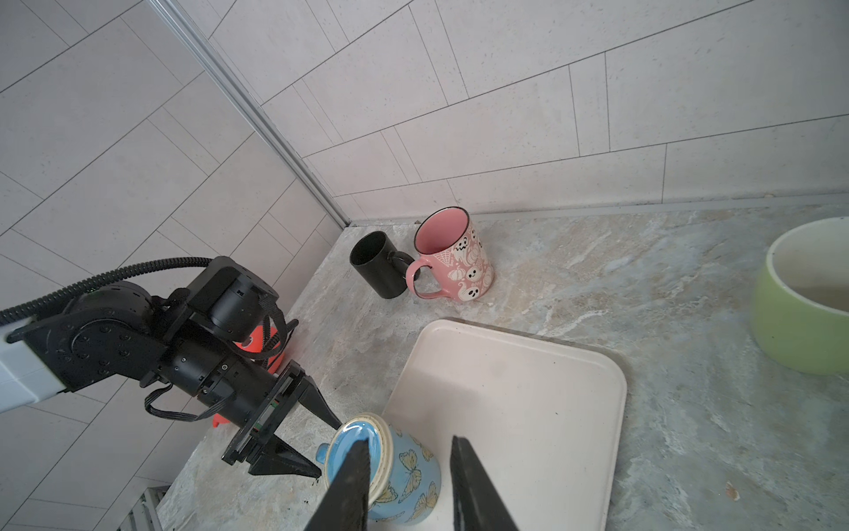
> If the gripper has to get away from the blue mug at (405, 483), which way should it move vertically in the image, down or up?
up
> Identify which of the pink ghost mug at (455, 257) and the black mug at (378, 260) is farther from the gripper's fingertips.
the black mug
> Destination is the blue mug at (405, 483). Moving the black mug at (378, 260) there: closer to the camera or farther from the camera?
closer
